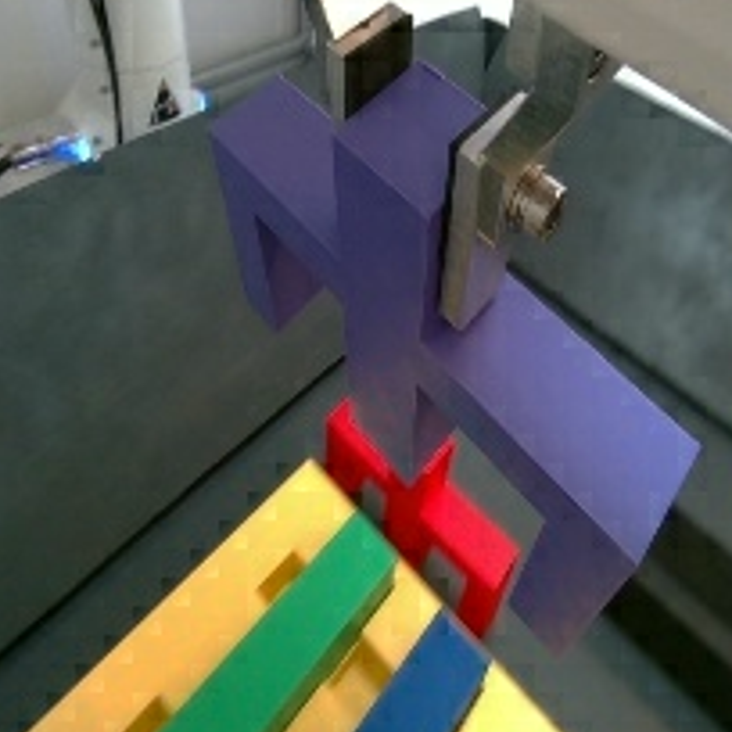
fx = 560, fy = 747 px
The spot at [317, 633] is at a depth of 32.4 cm.
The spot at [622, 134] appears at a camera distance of 62.3 cm.
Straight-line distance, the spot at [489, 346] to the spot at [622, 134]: 57.6 cm.
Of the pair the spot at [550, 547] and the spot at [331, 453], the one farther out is the spot at [331, 453].
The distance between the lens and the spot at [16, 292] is 39.0 cm.
